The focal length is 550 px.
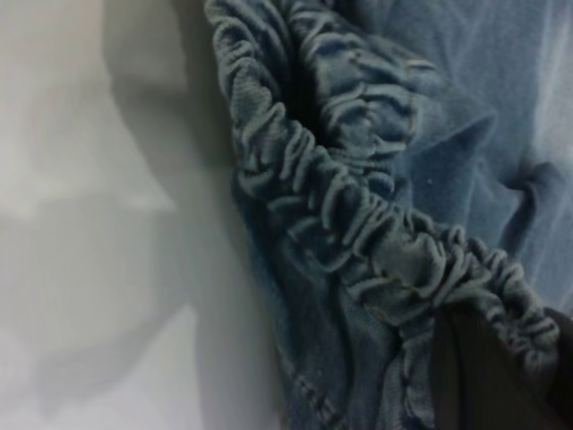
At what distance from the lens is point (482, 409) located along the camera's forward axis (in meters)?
0.084

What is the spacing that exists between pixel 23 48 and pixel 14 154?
0.030 meters

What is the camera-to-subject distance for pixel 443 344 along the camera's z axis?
0.375ft

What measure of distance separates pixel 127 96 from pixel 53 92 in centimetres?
2.4

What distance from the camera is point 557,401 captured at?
0.099 meters

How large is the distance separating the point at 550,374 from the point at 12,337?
14.9 cm

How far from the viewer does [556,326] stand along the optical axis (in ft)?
0.364

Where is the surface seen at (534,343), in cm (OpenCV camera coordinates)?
(4.7, 2.4, 10.7)

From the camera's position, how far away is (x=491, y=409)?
0.084 metres

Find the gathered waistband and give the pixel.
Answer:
(358, 225)

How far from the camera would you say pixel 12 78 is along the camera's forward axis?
157mm

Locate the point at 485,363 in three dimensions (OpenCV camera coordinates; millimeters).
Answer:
(34, 25, 98)

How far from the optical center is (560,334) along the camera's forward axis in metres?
0.108

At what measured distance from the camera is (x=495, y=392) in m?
0.089
